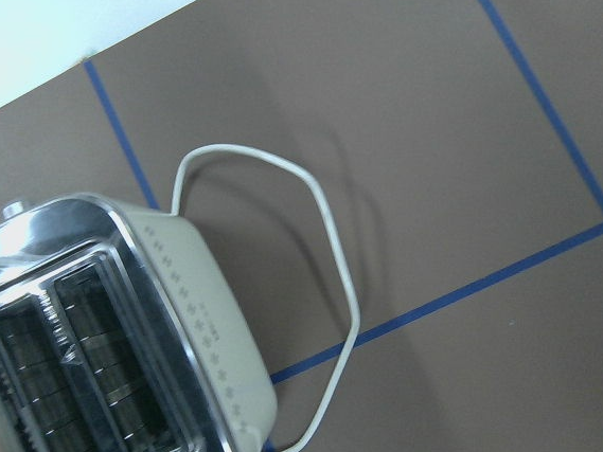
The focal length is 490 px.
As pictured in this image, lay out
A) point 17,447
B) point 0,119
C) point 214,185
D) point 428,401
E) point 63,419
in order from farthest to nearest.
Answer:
1. point 0,119
2. point 214,185
3. point 428,401
4. point 63,419
5. point 17,447

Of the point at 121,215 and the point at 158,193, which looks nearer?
the point at 121,215

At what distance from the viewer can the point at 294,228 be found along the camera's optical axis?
0.505 m

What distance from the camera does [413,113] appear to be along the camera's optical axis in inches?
19.65

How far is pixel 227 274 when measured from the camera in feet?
1.673

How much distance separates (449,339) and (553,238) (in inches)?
5.45

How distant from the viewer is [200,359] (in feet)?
1.081

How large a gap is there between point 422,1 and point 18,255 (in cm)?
44.0

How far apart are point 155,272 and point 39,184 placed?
292mm

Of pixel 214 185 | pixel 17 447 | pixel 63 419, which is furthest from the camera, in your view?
pixel 214 185

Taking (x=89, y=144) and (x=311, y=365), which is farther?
(x=89, y=144)

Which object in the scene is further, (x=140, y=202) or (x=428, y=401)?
(x=140, y=202)

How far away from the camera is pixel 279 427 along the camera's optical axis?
492 mm

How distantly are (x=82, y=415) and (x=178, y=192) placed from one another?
0.773 ft

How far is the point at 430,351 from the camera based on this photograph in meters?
0.480

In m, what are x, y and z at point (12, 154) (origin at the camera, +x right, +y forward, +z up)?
(-0.324, 0.549, 0.081)

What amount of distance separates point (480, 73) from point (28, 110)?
48.9 centimetres

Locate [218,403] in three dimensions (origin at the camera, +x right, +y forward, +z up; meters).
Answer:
(-0.055, 0.324, -0.118)

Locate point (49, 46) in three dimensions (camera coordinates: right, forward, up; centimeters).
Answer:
(-31.4, 61.2, 22.5)

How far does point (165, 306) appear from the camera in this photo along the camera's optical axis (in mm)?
328

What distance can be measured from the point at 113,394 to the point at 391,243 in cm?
28.6

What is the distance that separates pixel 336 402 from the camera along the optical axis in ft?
1.599

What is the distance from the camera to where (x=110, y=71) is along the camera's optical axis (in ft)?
1.780
